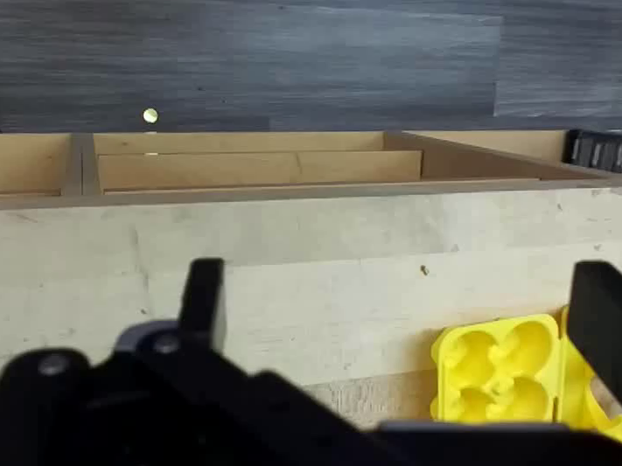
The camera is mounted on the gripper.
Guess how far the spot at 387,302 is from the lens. 47.3 cm
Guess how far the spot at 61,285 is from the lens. 39.1 cm
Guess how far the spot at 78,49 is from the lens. 123.7 cm
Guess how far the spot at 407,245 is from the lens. 46.7 cm
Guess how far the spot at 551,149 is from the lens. 151.6 cm
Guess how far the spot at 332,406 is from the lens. 47.7 cm
